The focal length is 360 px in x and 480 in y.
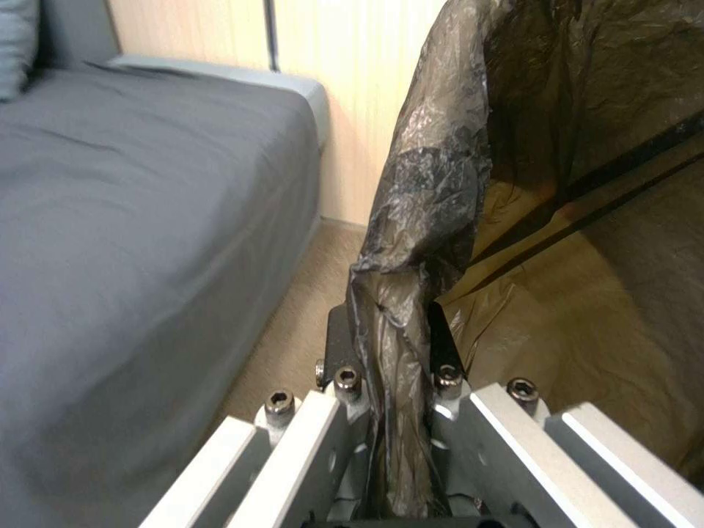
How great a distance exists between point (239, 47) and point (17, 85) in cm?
37.9

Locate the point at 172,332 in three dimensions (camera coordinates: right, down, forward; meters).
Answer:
(-0.178, 0.047, 0.361)

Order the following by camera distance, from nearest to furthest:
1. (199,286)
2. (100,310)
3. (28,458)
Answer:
1. (28,458)
2. (100,310)
3. (199,286)

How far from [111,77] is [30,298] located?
0.52 metres

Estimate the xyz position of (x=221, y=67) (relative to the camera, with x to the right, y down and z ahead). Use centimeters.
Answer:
(-26.3, -31.6, 73.8)

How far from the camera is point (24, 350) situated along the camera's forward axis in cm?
27.0

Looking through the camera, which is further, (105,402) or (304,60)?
(304,60)

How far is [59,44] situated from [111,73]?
119mm

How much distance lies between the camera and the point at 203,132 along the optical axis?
1.754 feet

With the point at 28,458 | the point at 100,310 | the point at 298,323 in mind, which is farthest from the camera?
the point at 298,323

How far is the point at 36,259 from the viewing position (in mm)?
336

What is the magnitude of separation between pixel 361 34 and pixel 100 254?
51.3 cm

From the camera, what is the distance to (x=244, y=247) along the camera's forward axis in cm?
47.2

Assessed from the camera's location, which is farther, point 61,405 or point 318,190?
point 318,190

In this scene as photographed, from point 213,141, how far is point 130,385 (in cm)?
29.2

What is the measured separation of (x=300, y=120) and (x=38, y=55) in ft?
1.84

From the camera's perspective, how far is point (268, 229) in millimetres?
533

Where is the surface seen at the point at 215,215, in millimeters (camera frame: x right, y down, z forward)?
(-159, -49, 428)

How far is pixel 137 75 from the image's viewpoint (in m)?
0.70

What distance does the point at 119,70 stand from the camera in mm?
714

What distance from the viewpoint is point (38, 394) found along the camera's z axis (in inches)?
10.17

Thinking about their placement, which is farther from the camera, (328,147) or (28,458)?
(328,147)

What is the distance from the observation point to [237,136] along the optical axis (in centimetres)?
53.3
